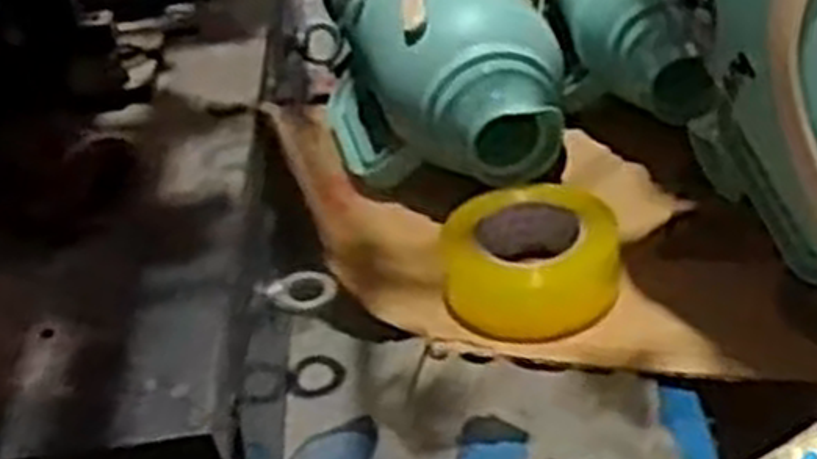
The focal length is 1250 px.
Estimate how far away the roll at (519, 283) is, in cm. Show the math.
Endpoints: (440, 262), (623, 262)
Actual span ≈ 13.2 cm
Span in pixels = 623 − 440 = 183 px
Depth = focal length × actual span / span in pixels = 1250 × 13.2 / 183 = 90.2 cm
